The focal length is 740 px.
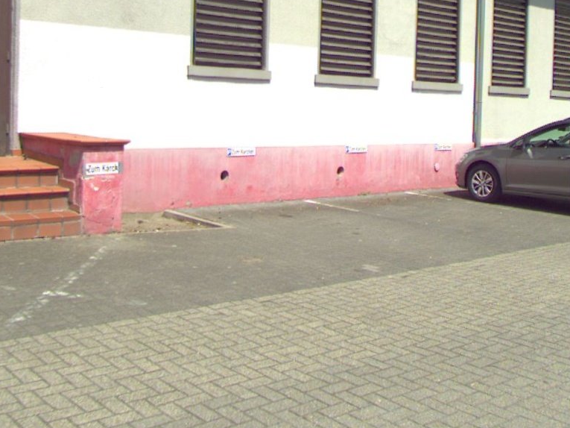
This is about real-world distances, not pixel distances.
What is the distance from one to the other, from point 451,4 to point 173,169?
6850 millimetres

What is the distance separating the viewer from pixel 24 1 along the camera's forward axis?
8.46 metres

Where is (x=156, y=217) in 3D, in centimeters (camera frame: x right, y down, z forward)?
(-171, 4, 989)

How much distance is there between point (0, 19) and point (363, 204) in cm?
566

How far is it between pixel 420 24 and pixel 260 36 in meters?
3.87

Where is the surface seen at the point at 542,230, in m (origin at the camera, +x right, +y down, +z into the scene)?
(3.22, 0.18, 9.48)

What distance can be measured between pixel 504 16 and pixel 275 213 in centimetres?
803

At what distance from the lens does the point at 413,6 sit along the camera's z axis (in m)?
13.0

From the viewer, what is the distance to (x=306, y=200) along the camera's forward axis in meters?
11.2

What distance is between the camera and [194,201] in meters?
10.3

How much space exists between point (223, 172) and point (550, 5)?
30.8 ft

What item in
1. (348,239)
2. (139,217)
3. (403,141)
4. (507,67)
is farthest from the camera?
(507,67)

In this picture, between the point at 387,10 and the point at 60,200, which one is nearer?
the point at 60,200

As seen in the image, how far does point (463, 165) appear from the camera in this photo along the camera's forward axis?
12.8m

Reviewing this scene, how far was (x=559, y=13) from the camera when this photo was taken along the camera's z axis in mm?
16539

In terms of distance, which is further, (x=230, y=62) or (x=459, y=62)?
(x=459, y=62)

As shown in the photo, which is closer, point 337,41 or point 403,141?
point 337,41

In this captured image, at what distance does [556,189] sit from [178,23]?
614 centimetres

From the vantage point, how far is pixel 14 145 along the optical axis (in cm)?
863

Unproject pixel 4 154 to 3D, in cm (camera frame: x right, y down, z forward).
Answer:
(-330, -67, 858)

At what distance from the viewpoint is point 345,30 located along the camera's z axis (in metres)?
12.2

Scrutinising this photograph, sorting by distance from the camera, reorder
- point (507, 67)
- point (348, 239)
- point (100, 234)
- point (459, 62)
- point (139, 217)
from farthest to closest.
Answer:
point (507, 67)
point (459, 62)
point (139, 217)
point (348, 239)
point (100, 234)

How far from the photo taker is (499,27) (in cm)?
1508
